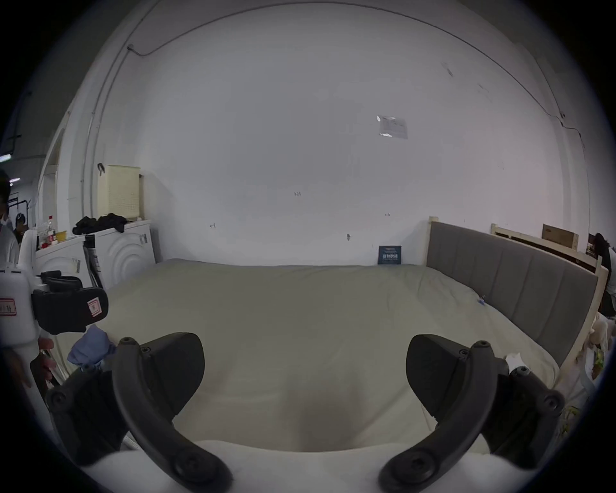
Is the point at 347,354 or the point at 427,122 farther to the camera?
the point at 427,122

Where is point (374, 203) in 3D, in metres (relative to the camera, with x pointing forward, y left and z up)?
(1.149, -0.447, 0.290)

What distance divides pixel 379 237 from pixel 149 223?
1.802 meters

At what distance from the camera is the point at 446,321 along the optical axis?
49.6 cm

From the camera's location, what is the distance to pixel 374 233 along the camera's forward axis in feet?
3.916

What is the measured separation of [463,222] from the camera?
1130 millimetres

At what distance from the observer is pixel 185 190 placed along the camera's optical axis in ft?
3.850

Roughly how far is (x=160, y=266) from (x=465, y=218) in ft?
7.878

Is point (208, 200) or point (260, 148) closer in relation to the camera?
point (260, 148)

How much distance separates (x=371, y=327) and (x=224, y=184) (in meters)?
1.234

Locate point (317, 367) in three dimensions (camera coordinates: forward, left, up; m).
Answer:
(0.396, -0.024, -0.305)

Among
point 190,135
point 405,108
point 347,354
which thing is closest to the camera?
point 347,354

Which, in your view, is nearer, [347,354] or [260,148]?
[347,354]

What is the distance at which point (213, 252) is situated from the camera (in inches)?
50.05

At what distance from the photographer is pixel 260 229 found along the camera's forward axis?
121.7cm

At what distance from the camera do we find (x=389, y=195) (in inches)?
44.50

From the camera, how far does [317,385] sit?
34.2 centimetres

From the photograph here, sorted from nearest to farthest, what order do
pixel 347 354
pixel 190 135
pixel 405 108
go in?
pixel 347 354 < pixel 405 108 < pixel 190 135

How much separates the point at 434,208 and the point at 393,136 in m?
0.604

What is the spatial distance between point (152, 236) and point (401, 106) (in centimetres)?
234.2

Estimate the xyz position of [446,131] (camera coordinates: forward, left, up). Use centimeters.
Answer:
(97.3, -109.6, 91.5)

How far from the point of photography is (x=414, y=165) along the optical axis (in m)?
1.067

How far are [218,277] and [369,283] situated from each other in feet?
2.713
